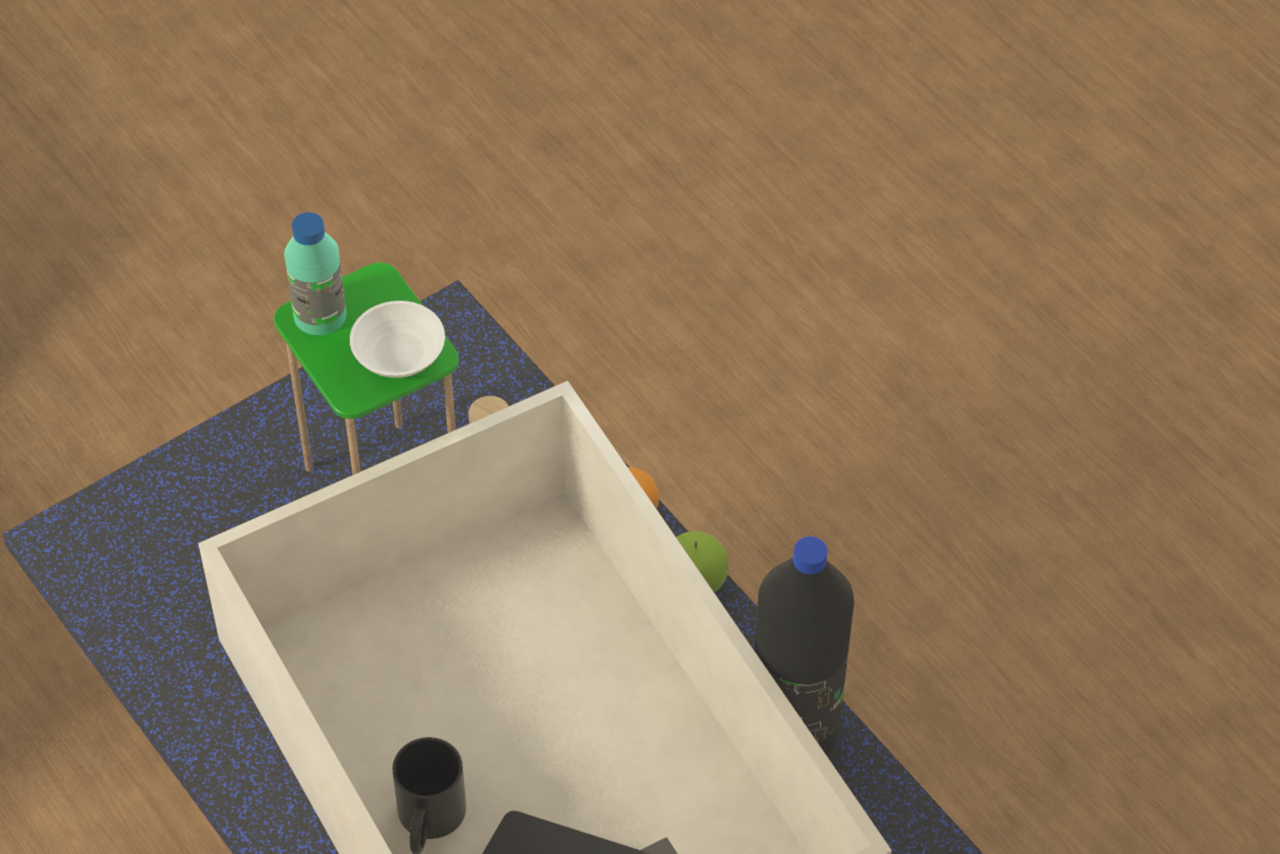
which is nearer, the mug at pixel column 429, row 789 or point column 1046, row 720 The mug at pixel column 429, row 789
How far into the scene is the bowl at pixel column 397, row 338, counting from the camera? 273 centimetres
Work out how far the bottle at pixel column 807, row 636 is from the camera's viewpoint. 256 centimetres
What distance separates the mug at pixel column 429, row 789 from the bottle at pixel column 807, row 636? 42 centimetres
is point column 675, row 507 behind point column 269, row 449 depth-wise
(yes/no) Yes
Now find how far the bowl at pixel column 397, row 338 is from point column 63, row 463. 120 centimetres
